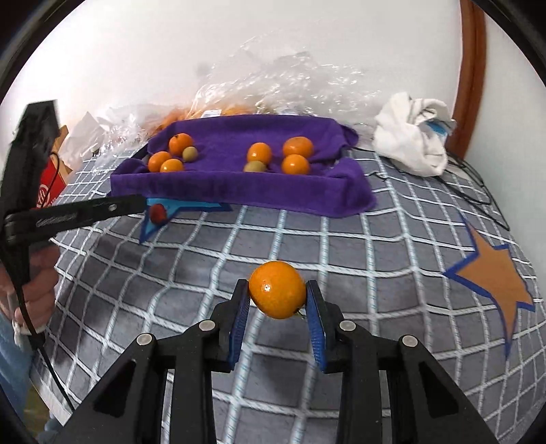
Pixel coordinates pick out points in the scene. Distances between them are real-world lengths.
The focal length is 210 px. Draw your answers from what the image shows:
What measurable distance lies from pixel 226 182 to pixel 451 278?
0.815 ft

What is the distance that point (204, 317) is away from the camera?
5.55 inches

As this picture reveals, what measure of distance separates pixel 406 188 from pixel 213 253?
253 millimetres

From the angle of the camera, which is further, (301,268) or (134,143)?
(134,143)

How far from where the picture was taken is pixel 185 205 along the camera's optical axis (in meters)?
0.231

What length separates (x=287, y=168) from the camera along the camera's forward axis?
23.7 cm

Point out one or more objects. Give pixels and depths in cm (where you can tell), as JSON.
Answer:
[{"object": "crumpled white cloth", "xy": [410, 137], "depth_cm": 23.3}, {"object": "red box", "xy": [56, 186]}, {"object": "grey checked cover", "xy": [239, 246], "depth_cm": 18.8}, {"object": "orange star", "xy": [495, 277]}]

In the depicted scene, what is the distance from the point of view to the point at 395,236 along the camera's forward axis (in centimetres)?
18.2

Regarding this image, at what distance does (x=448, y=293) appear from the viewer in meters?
0.135

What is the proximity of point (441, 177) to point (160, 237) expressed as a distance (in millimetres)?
428

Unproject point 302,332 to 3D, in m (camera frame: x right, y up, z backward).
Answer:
(0.017, -0.068, -0.132)

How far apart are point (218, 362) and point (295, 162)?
0.710 ft

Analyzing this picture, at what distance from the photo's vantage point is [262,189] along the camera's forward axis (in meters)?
0.213

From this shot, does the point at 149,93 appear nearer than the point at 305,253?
No

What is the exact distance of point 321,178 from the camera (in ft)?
0.645

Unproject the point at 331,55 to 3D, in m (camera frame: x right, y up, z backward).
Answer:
(0.128, 0.413, -0.350)

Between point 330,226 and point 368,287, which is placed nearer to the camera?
point 368,287

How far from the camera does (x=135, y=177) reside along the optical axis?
227mm
